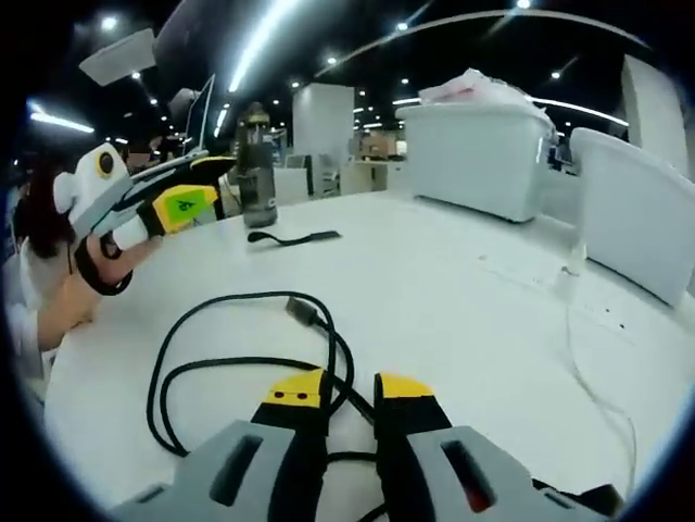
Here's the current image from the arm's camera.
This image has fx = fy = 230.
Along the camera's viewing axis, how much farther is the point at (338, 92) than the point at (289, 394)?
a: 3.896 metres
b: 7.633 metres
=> a
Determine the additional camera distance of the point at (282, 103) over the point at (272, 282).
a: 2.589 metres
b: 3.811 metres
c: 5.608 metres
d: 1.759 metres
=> b
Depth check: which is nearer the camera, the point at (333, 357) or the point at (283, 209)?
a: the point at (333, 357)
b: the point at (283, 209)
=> a
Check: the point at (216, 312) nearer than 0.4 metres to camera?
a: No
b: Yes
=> b
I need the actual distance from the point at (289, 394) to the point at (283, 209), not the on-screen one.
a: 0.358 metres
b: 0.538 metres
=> b
